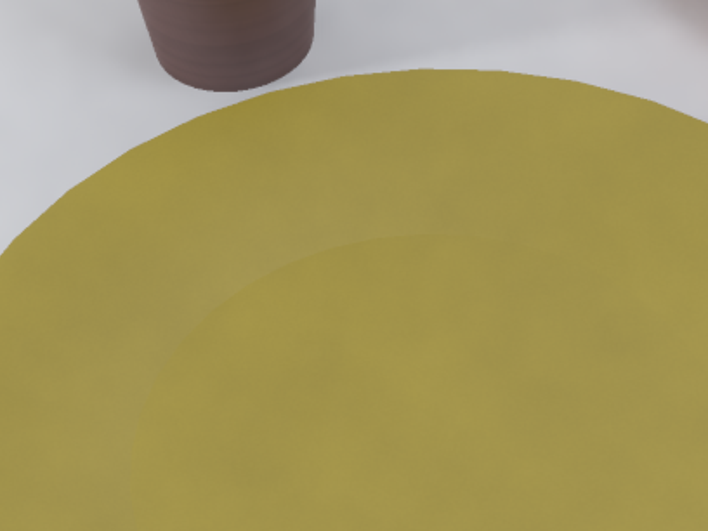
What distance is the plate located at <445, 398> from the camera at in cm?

44.8 cm

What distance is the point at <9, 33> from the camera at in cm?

55.7 cm

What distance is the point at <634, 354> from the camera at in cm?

45.3 cm

